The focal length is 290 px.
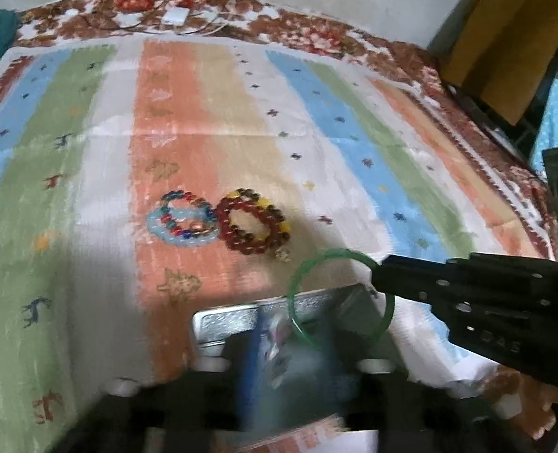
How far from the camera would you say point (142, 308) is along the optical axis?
0.732 ft

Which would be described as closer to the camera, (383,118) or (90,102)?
(90,102)

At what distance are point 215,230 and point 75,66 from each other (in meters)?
0.500

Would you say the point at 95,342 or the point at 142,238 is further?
the point at 142,238

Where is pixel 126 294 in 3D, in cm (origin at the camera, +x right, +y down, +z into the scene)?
(-13.4, 5.8, 22.5)

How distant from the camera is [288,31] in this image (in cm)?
80.6

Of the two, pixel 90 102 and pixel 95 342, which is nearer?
pixel 95 342

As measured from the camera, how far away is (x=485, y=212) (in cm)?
54.9

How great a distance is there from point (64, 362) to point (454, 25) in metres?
1.785

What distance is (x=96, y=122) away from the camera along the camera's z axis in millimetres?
342

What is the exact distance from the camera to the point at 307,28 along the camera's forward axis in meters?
0.856

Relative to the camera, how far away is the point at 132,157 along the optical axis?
0.326 m

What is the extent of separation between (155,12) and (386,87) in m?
0.779

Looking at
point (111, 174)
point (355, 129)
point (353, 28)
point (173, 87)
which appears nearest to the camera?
point (111, 174)

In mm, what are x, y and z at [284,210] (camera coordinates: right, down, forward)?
(6, -19, 349)

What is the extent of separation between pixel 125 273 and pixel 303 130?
1.185 feet

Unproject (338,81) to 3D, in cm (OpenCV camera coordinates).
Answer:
(15.5, -39.3, 70.4)

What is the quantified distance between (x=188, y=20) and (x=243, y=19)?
0.595ft

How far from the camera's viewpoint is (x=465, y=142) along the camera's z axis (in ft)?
2.657

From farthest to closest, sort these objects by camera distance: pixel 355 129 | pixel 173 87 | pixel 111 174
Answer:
1. pixel 355 129
2. pixel 173 87
3. pixel 111 174

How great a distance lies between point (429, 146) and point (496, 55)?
0.786 meters

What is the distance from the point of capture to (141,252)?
255mm

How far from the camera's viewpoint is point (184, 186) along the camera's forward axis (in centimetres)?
32.2
